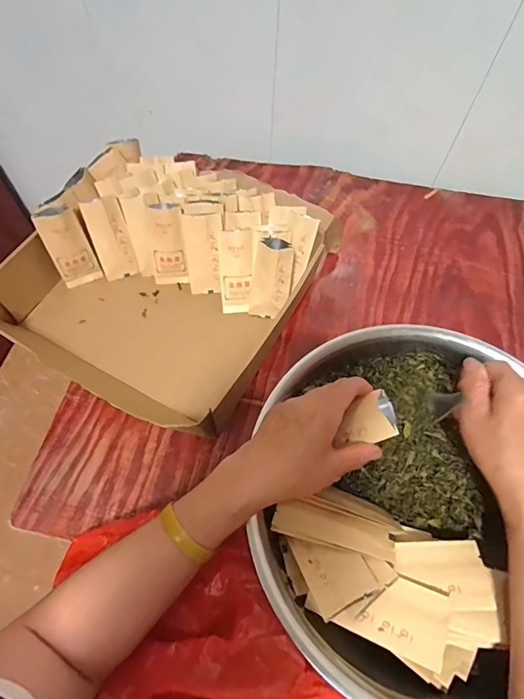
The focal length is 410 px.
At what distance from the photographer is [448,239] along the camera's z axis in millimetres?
625

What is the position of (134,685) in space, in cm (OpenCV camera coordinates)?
(-10.4, 27.2, 32.8)

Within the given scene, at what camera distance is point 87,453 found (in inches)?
18.41

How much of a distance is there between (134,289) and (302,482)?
377mm

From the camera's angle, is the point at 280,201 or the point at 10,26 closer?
the point at 280,201

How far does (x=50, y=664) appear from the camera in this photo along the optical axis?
305mm

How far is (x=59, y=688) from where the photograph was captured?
11.95 inches

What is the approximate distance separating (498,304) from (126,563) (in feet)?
1.831

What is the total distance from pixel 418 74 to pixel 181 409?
23.72 inches

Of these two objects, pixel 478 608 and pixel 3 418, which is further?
pixel 3 418

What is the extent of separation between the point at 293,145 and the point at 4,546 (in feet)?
3.233

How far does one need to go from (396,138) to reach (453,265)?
0.241m

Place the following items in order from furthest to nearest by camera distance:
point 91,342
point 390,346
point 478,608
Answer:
point 91,342
point 390,346
point 478,608

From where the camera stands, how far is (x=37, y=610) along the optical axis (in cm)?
32.0

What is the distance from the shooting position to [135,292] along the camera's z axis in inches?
22.33

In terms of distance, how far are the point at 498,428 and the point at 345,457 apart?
12.4 centimetres

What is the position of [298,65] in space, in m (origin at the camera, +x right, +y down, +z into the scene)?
(0.055, -0.426, 0.607)

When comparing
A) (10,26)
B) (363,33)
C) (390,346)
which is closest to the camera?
(390,346)

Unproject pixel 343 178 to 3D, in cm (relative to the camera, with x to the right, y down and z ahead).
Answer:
(13.6, -28.4, 67.3)

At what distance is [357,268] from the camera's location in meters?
0.603

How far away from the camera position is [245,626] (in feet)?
1.055

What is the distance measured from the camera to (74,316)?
0.540 metres
